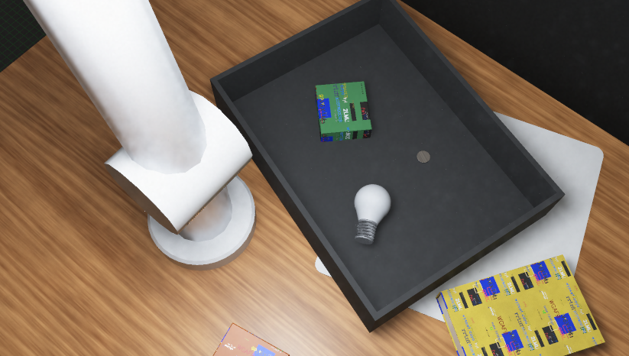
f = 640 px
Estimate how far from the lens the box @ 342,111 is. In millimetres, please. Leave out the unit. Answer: 919
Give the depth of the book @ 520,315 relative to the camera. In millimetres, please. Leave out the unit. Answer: 801
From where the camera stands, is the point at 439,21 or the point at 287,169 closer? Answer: point at 287,169
